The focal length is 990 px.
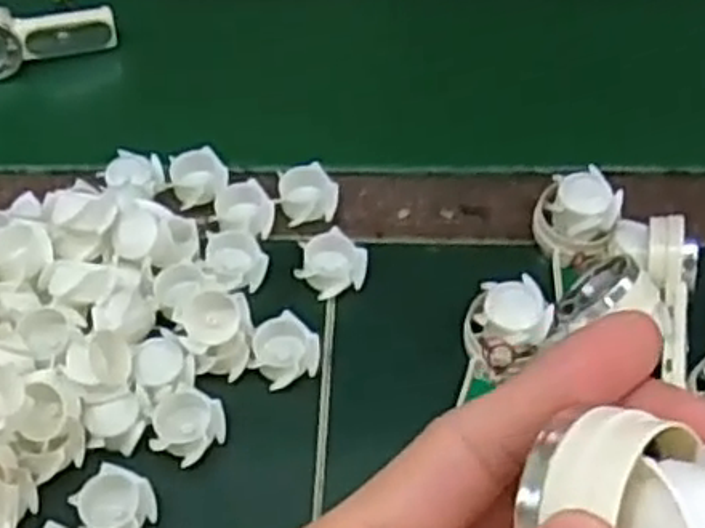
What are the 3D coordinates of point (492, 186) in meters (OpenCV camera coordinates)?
(0.069, -0.039, 0.492)

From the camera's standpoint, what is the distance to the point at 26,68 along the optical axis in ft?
1.887

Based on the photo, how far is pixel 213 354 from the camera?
433 mm

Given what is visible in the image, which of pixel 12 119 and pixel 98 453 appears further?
pixel 12 119

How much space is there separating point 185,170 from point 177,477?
162 millimetres

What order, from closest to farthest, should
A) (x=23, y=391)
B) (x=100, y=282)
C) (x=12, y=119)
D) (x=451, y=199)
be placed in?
(x=23, y=391), (x=100, y=282), (x=451, y=199), (x=12, y=119)

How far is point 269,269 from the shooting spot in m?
0.467

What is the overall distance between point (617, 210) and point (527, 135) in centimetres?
161.7

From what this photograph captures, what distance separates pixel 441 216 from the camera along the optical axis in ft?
1.604

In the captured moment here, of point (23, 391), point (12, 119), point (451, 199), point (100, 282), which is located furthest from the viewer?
point (12, 119)

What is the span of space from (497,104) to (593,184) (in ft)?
5.236

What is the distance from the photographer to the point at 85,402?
1.356ft

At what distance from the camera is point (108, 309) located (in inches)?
17.10

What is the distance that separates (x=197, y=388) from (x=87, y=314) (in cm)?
5.9

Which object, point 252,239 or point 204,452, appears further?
point 252,239

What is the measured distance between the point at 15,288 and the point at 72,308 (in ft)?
0.097

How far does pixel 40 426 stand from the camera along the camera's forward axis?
1.340 feet

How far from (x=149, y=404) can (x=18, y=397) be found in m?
0.056

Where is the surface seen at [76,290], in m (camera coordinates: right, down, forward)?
(-0.121, 0.012, 0.429)

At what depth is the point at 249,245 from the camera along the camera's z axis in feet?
1.538

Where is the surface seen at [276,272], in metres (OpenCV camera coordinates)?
(-0.036, 0.004, 0.466)

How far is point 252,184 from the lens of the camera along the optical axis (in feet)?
1.600

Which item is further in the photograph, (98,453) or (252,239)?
(252,239)
